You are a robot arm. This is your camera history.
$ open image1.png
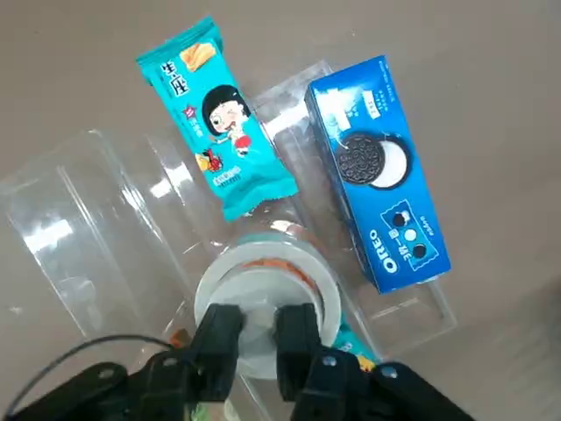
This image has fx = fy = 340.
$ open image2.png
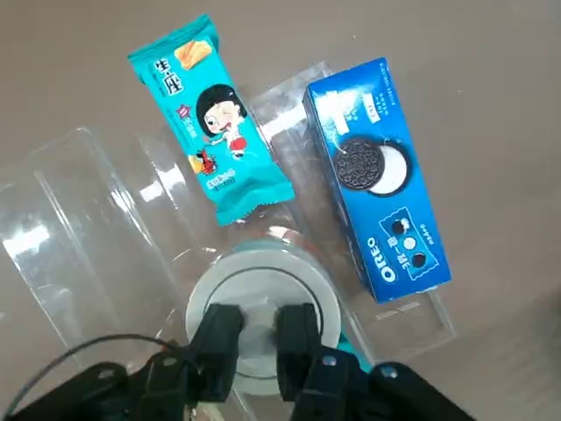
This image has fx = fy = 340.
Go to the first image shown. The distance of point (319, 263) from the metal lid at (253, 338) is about 49 mm.
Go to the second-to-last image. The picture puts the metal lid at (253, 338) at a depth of 150 mm.
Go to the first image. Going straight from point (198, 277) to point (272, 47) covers 243 mm.
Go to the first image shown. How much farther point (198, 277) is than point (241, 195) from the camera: 128 mm.
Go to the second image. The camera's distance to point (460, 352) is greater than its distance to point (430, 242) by 99 mm.
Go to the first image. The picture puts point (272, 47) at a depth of 328 mm.
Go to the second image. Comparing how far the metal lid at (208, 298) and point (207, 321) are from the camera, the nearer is point (207, 321).
